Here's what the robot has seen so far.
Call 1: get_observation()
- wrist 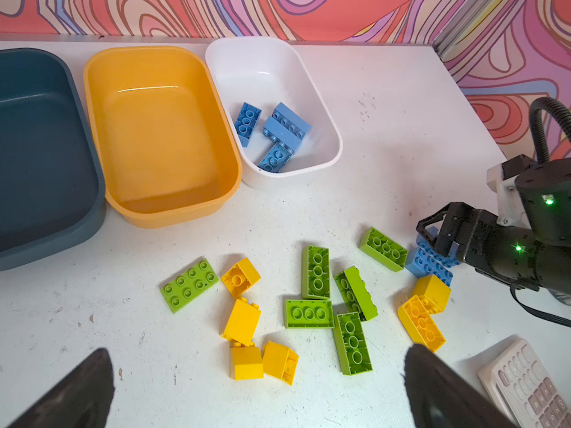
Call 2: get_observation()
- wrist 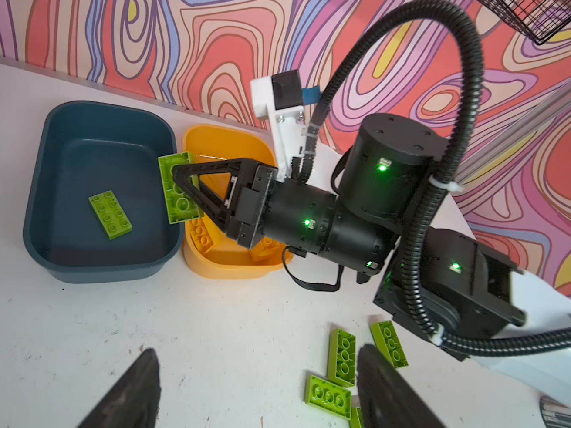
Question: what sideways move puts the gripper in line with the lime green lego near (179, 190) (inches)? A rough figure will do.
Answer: left 3

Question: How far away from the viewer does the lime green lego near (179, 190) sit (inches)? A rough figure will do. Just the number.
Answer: 12

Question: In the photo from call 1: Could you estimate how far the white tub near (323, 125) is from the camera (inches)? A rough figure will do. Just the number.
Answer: 18

